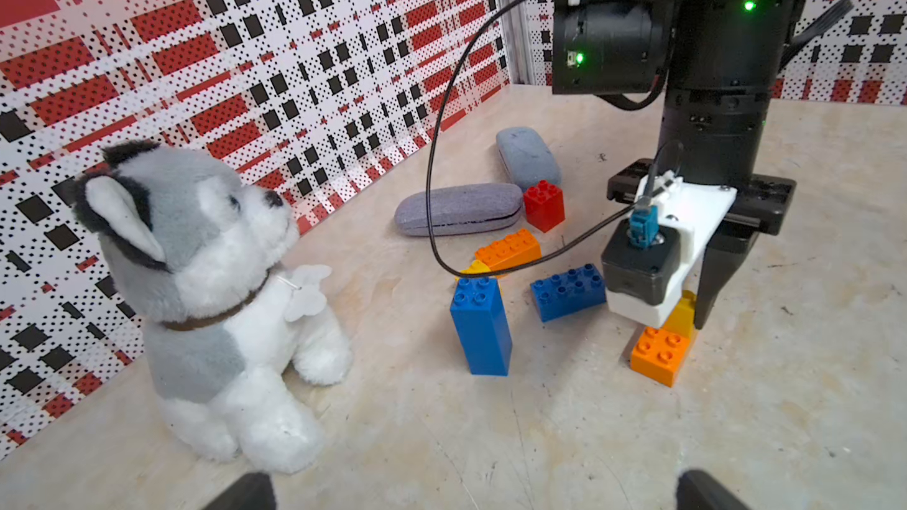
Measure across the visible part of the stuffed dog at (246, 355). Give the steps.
Real size ≈ 24.1 cm
Edge pixels: (154, 143), (296, 470)
Size in pixels = √((296 − 154)² + (470 − 143)²) = 357 px
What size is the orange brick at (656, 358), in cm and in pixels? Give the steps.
Real size ≈ 3.7 cm
Edge pixels: (649, 377), (668, 332)
Size in pixels = √((668 − 649)² + (377 − 332)²) = 49 px
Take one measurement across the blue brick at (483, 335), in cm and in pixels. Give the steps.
Real size ≈ 8.2 cm
Edge pixels: (469, 279), (493, 375)
Size in pixels = √((493 − 469)² + (375 − 279)²) = 99 px
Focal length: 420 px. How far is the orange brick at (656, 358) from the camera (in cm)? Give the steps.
Depth = focal length × real size / size in pixels = 420 × 3.7 / 49 = 31.7 cm
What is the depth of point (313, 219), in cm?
64.9
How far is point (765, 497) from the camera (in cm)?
25.0
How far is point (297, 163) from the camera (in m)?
0.609
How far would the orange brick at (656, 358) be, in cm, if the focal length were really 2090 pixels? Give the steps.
Depth = focal length × real size / size in pixels = 2090 × 3.7 / 49 = 157.8 cm
